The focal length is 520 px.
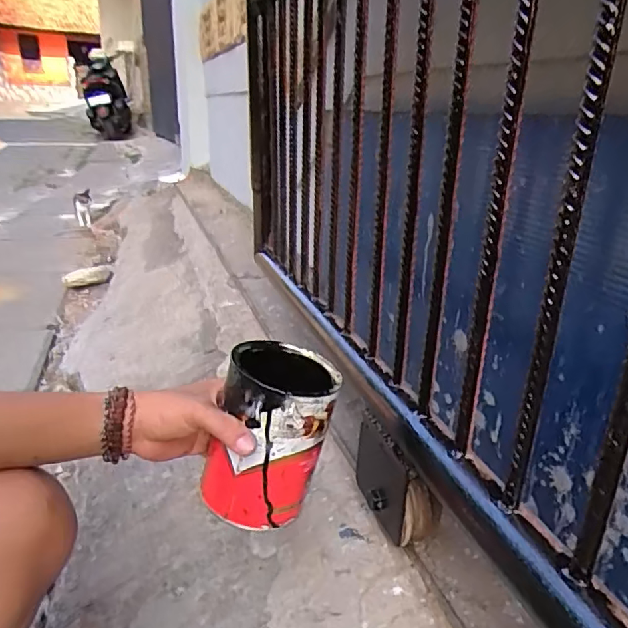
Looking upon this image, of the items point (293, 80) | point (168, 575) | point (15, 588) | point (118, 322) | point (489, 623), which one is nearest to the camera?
point (15, 588)

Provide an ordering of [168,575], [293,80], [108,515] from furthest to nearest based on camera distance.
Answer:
[293,80]
[108,515]
[168,575]

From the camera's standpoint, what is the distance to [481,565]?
0.501 m

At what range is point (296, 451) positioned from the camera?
43.4cm

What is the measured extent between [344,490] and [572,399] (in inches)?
10.79

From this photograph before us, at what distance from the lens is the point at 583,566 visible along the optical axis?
29.2 cm

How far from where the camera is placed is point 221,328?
1.064 metres

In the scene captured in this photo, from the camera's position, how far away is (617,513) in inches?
15.83

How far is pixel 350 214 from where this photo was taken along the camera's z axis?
0.577 meters

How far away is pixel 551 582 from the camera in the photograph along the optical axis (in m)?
0.304

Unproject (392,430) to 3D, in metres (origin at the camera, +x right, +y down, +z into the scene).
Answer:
(0.072, 0.106, 0.478)

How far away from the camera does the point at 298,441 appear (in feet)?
1.418

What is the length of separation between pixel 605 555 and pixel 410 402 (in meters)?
0.192

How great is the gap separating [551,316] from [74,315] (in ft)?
5.711

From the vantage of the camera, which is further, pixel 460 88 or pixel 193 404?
pixel 193 404

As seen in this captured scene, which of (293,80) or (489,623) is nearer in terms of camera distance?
(489,623)

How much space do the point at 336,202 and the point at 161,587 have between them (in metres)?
0.478

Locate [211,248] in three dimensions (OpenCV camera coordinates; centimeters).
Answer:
(-31.6, -20.3, 161.9)

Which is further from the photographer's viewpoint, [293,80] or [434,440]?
[293,80]

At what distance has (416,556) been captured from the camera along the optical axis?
0.499 m

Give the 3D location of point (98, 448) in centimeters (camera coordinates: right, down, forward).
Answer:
(-17.5, 10.9, 42.4)

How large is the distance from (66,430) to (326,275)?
39.3 cm

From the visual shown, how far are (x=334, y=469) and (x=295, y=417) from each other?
0.817 feet
